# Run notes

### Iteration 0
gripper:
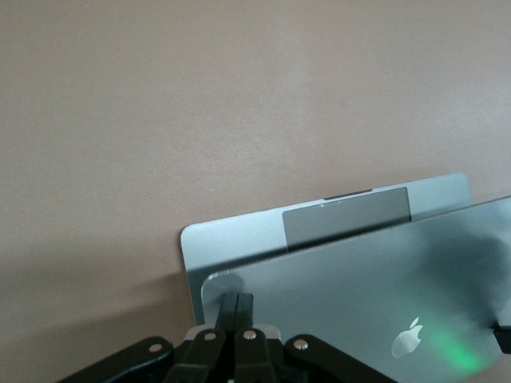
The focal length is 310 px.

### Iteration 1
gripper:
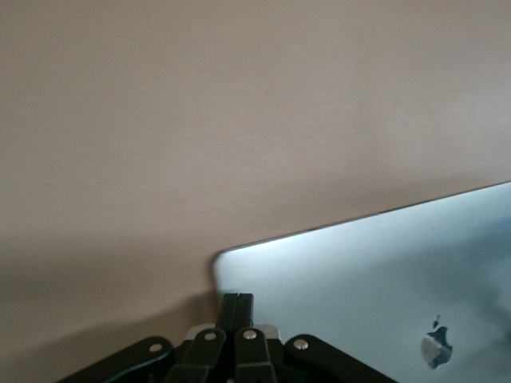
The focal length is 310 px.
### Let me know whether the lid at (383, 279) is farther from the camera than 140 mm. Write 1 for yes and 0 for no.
1

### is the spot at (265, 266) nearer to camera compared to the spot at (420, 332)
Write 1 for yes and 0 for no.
1

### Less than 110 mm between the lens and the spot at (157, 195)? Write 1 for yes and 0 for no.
0

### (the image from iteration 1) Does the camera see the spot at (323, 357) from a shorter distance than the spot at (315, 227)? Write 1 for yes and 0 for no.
1

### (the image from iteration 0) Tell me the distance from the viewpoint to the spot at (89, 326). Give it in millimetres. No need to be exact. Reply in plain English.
The spot at (89, 326) lies at roughly 215 mm from the camera.

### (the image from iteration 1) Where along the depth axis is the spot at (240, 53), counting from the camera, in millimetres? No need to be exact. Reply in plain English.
The camera's distance to the spot at (240, 53) comes out to 198 mm.

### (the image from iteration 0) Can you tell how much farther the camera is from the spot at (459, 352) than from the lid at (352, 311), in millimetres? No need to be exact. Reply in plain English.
The range offset of the spot at (459, 352) beyond the lid at (352, 311) is 65 mm.

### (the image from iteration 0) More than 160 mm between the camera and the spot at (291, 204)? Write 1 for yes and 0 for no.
1

